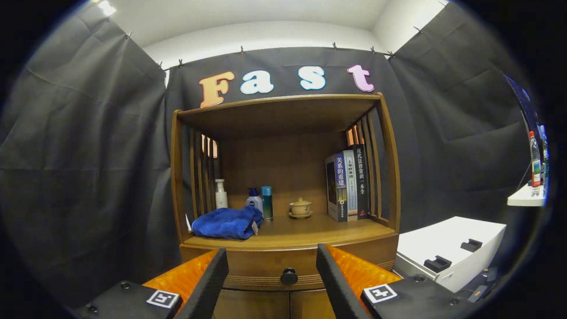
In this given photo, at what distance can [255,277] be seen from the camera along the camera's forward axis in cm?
38.6

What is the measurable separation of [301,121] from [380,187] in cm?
36.8

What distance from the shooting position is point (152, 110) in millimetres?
1171

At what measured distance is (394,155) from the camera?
43.7 centimetres

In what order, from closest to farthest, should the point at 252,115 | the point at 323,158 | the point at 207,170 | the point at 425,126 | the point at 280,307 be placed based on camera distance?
1. the point at 280,307
2. the point at 252,115
3. the point at 207,170
4. the point at 323,158
5. the point at 425,126

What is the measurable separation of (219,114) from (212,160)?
11.20 inches

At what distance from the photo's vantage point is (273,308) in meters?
0.372

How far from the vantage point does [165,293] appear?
5.5 centimetres

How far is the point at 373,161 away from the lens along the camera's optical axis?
577mm

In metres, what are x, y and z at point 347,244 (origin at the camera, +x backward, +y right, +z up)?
(-0.402, 0.158, -0.232)

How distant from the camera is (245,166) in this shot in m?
0.837

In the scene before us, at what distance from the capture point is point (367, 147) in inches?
23.78

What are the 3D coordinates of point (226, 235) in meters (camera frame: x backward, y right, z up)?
(-0.460, -0.151, -0.235)

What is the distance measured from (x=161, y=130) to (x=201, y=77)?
61.4 centimetres

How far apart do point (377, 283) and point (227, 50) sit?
189.3 cm

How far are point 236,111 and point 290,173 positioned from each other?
40.5 cm

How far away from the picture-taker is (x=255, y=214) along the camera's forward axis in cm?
57.5

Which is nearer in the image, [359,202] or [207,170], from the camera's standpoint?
[359,202]

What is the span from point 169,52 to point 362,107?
2.033m

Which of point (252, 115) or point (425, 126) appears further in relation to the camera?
point (425, 126)

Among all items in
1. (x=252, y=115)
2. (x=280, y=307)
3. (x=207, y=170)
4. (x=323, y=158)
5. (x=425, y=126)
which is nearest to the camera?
(x=280, y=307)

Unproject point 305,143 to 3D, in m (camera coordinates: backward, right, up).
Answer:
(-0.838, 0.098, 0.083)

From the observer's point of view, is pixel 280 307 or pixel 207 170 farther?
pixel 207 170
